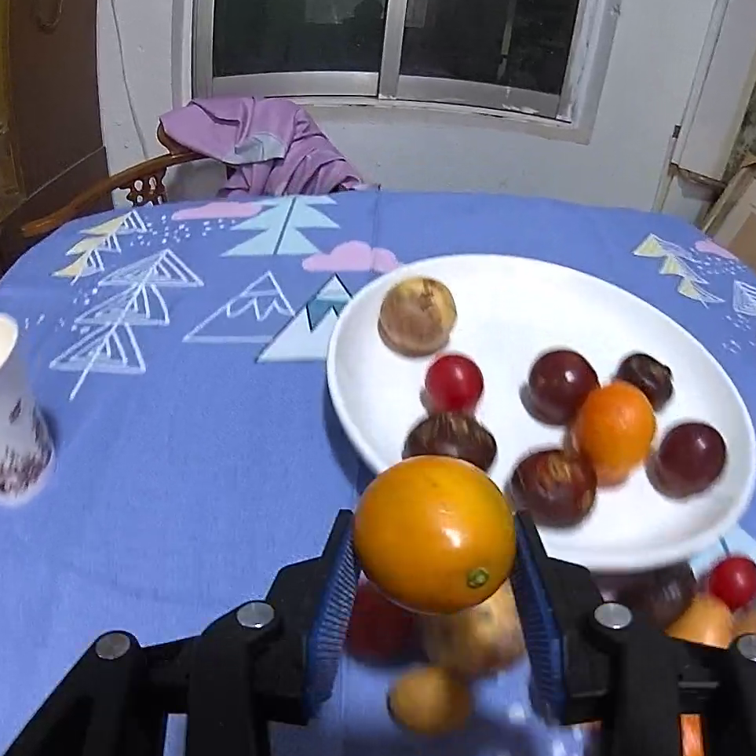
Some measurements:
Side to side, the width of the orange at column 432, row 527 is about 3.6 cm.
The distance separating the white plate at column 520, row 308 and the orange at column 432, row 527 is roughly 27.4 cm.
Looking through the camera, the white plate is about 34.5 cm away.
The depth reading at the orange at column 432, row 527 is 9.6 cm.
